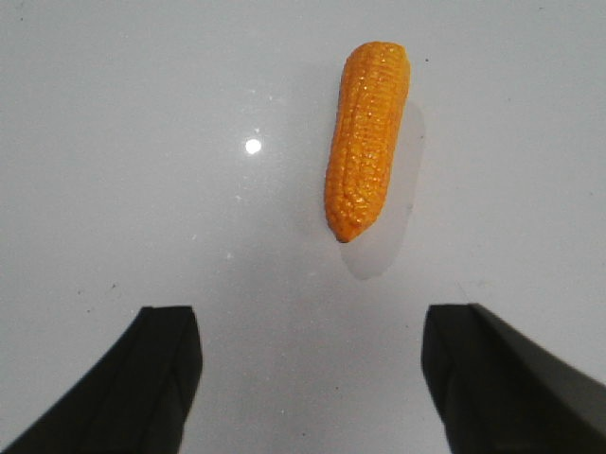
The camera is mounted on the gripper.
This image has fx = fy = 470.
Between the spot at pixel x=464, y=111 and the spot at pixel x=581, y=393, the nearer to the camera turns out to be the spot at pixel x=581, y=393.
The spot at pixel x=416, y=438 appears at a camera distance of 25.2 centimetres.
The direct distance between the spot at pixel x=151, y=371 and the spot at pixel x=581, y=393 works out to 7.2 centimetres.
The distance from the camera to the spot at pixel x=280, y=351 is 27.7 centimetres.
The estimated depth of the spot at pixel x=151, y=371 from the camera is 8.6 centimetres.
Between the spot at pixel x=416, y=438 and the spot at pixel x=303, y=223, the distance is 14.0 centimetres.
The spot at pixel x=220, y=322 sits 28.8 centimetres from the camera.
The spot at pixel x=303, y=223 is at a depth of 30.6 centimetres.
